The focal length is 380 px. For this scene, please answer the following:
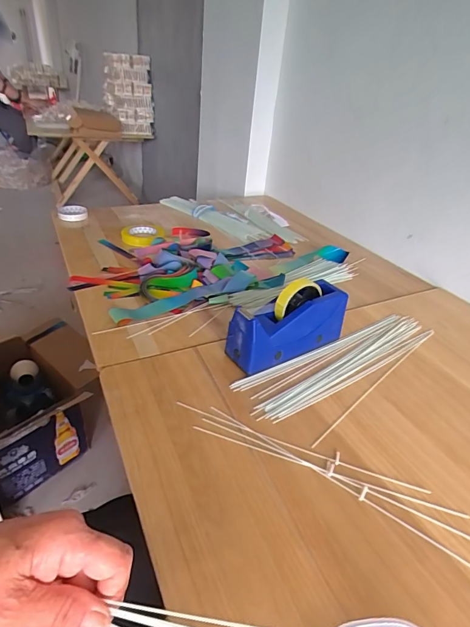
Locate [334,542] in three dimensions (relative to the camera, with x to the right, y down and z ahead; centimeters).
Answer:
(10.1, 23.3, 38.7)

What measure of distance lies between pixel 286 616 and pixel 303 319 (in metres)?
0.369

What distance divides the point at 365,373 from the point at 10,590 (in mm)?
523

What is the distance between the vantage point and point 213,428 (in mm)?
493

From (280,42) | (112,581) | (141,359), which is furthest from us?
(280,42)

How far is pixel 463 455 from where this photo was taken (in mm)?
492

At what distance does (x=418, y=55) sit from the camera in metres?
1.110

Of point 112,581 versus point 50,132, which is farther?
point 50,132

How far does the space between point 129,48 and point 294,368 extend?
1588 millimetres

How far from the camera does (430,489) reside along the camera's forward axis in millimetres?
442

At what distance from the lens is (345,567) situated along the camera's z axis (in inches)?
14.60

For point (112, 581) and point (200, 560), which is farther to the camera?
point (200, 560)

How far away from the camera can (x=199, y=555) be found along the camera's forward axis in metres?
0.368

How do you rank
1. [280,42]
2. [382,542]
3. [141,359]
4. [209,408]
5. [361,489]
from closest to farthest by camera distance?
[382,542], [361,489], [209,408], [141,359], [280,42]

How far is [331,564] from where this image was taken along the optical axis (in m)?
0.372

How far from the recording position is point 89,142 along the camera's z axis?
2286 mm

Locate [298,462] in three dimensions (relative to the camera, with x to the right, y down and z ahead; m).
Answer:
(0.077, 0.179, 0.460)

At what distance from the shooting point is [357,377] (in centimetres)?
60.0

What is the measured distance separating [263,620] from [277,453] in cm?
16.8

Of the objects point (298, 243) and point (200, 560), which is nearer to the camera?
point (200, 560)

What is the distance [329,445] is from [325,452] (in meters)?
0.013

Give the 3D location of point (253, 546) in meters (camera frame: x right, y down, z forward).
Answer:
(0.018, 0.230, 0.377)

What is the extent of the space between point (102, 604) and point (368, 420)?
0.397 metres
